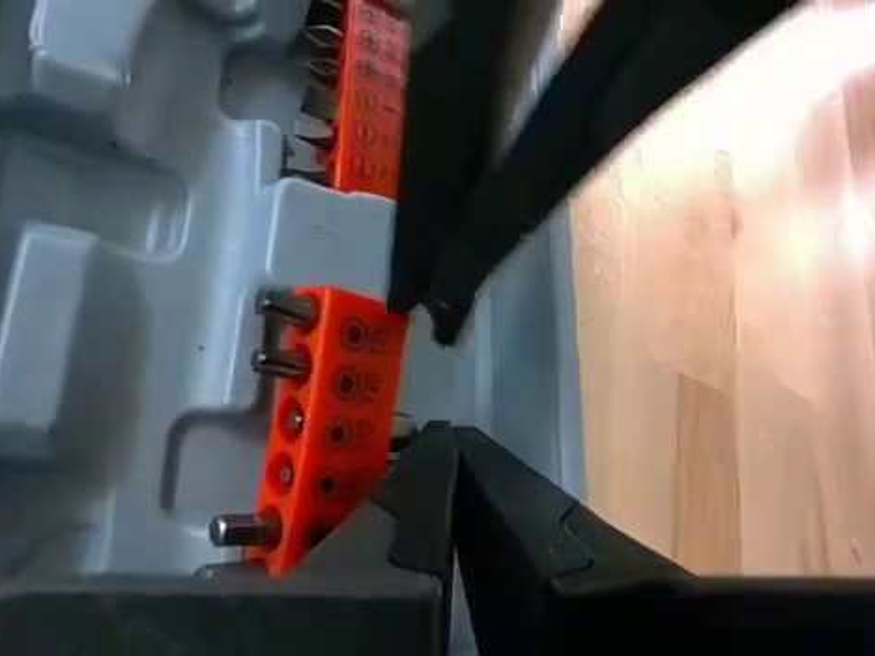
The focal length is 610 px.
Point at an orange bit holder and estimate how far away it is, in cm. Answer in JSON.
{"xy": [333, 408], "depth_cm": 9.1}
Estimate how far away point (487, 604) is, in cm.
7.8
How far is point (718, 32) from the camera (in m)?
0.06
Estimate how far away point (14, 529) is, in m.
0.09
